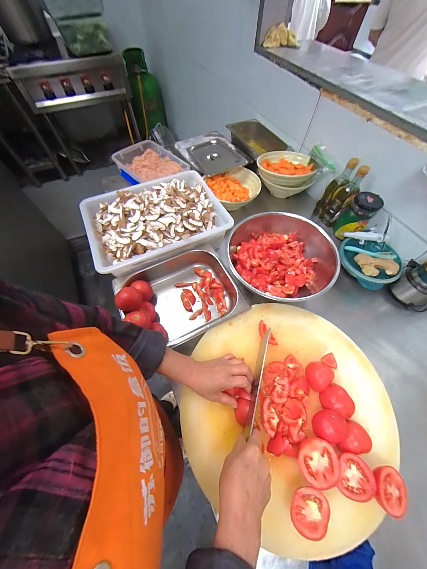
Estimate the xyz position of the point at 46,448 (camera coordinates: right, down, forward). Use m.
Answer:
(-0.132, 0.129, 0.160)

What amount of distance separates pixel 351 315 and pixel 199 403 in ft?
1.691

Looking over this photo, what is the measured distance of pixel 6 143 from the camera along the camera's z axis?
1.709 metres

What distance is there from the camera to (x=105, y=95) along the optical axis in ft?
5.299

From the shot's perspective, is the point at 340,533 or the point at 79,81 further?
the point at 79,81

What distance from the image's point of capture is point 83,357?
0.229m

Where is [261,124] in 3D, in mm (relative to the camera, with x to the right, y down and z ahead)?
(235, -790, 1007)

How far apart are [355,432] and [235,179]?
89.1cm

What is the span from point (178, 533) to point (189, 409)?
94.5 centimetres

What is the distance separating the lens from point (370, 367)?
473mm

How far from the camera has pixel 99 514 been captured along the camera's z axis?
15.8cm

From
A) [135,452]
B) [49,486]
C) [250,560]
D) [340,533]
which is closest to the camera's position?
[49,486]

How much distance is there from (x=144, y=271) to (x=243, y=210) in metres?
0.524

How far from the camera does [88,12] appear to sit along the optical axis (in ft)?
4.855

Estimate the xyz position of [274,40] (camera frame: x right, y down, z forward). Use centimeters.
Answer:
(28.3, -113.1, 94.7)

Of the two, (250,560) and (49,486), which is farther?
(250,560)

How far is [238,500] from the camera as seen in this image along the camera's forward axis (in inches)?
10.37

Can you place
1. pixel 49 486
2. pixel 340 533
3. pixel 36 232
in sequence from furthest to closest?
1. pixel 36 232
2. pixel 340 533
3. pixel 49 486

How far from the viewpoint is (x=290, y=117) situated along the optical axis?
43.72 inches

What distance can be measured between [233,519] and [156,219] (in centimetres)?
62.9

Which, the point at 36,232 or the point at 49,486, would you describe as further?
the point at 36,232

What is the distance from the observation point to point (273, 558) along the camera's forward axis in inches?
14.47

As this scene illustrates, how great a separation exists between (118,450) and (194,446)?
27.2 cm
